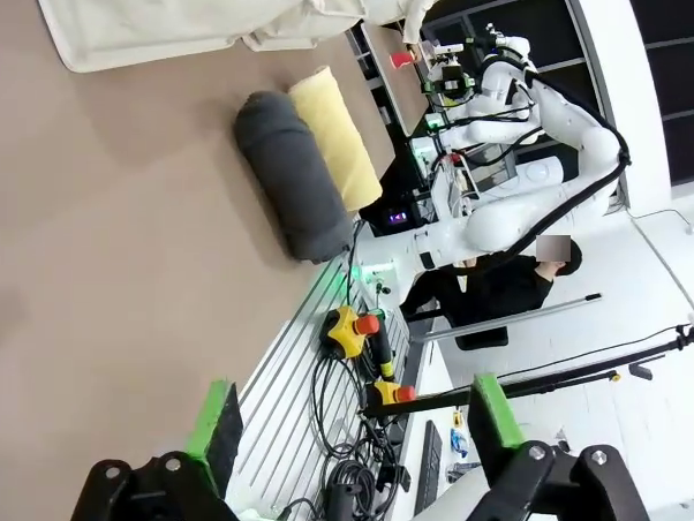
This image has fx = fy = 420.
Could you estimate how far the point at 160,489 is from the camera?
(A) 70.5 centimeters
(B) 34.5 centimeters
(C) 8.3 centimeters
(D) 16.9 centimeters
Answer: (C) 8.3 centimeters
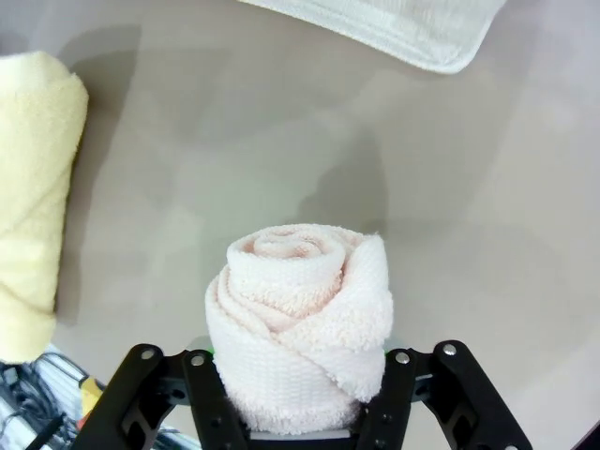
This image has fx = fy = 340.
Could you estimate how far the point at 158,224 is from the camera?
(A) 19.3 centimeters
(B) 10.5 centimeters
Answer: (A) 19.3 centimeters
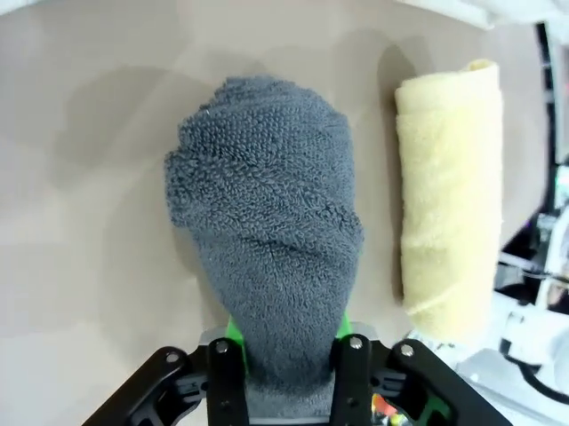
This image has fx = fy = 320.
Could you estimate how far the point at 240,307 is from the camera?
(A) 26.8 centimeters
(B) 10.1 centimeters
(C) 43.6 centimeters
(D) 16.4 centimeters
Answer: (B) 10.1 centimeters
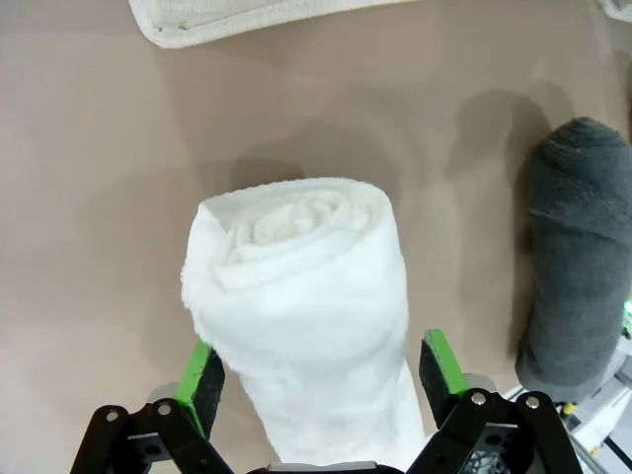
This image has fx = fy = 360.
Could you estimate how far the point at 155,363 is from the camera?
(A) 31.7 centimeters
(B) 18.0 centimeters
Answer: (B) 18.0 centimeters
